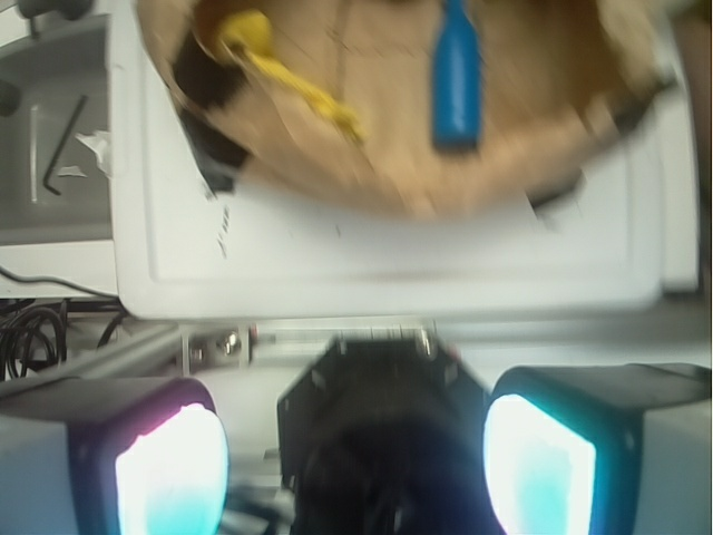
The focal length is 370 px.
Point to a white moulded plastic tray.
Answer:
(368, 262)

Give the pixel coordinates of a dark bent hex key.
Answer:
[61, 145]

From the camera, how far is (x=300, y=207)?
0.285m

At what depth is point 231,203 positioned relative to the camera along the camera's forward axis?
11.36 inches

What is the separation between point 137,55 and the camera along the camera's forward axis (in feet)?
0.968

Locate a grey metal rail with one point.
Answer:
(334, 334)

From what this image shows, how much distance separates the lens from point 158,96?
0.962ft
